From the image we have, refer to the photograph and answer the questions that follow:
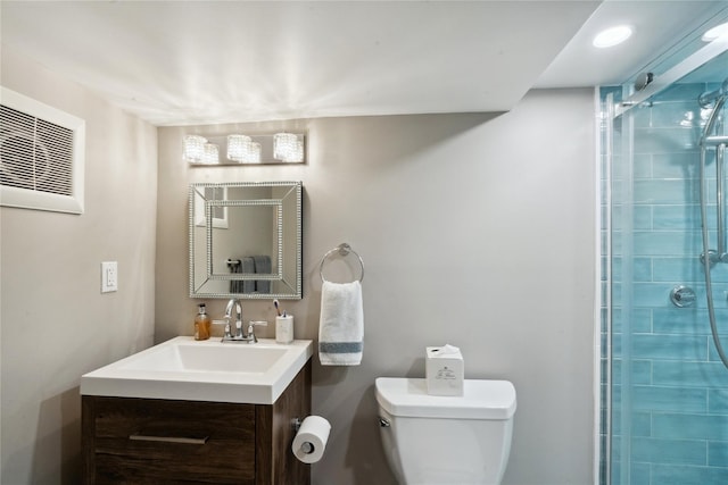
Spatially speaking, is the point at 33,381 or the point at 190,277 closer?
the point at 33,381

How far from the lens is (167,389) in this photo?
1108 millimetres

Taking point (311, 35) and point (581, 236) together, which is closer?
point (311, 35)

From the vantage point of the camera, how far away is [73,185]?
126 cm

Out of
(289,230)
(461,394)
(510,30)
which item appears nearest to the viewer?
(510,30)

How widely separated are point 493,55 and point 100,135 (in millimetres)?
1479

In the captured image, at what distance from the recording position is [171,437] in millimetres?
1117

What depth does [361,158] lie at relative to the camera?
5.28 feet

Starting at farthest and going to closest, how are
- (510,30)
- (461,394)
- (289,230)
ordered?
(289,230)
(461,394)
(510,30)

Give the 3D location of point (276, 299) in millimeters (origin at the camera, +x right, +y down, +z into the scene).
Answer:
(-402, 263, 1632)

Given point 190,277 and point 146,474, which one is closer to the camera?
point 146,474

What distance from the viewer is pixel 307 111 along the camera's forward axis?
5.11 ft

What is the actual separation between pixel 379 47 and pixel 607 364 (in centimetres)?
158

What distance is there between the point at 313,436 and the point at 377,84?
1295 mm

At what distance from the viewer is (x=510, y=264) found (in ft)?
5.09

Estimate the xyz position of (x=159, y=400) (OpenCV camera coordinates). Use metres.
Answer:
(-0.65, 0.50, 1.12)

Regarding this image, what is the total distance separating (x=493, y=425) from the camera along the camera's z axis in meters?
1.29

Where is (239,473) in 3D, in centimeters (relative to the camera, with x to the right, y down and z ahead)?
(-39, 72, 110)

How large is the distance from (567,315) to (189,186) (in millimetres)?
1817

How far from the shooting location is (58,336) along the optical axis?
4.00ft

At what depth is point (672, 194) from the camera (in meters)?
1.32

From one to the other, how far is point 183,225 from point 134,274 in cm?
30

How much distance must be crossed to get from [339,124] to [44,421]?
1.54 metres
